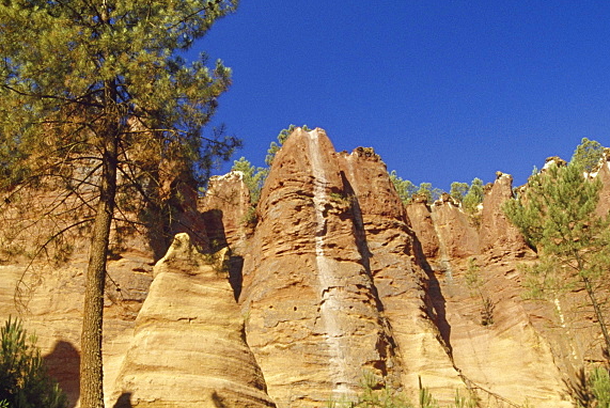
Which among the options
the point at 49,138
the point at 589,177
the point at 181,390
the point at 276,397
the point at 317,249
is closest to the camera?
the point at 49,138

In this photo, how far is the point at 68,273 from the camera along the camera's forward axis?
63.1 feet

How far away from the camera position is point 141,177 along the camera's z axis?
13.1 m

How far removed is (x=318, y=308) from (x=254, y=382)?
265 inches

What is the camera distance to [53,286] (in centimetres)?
1869

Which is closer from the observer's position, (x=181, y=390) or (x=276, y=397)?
(x=181, y=390)

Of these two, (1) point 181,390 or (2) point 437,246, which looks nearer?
(1) point 181,390

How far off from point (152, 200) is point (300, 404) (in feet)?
37.0

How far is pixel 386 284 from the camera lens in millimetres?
27478

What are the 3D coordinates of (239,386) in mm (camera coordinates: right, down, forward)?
(-2090, 5675, 15899)

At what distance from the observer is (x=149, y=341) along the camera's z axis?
15.7 m

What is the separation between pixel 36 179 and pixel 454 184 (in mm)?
47154

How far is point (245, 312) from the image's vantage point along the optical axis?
80.5ft

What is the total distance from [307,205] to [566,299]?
1602 cm

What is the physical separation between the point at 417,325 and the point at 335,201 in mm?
7311

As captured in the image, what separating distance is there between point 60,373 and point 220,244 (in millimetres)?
14824

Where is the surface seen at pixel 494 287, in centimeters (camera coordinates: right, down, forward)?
(1165, 522, 3332)

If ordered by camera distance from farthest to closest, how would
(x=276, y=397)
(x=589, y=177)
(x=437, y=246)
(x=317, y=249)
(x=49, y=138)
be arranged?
(x=437, y=246) > (x=589, y=177) > (x=317, y=249) > (x=276, y=397) > (x=49, y=138)

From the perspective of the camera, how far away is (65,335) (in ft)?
57.7

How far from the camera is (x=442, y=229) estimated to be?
38.1 metres

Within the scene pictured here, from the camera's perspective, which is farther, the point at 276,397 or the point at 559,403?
the point at 559,403

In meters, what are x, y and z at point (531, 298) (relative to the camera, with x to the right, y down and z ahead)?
(11.32, 4.77, 27.20)

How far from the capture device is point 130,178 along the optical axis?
512 inches
